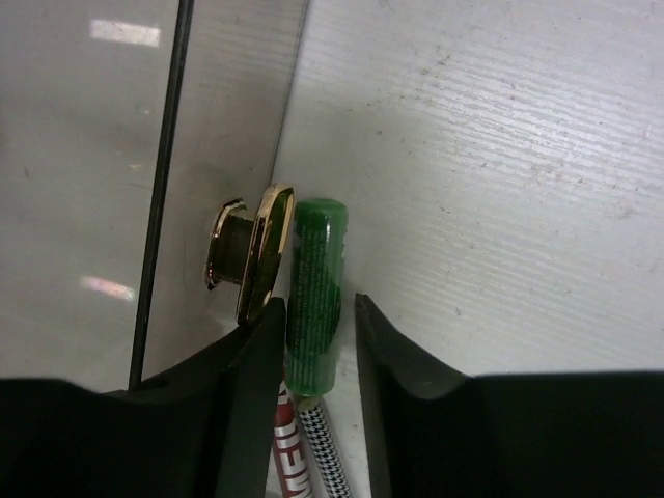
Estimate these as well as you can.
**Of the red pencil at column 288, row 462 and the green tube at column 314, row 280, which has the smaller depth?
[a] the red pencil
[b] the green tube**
b

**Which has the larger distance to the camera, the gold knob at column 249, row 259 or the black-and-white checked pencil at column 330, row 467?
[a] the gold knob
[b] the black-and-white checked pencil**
b

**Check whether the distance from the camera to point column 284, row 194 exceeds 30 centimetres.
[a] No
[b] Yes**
a

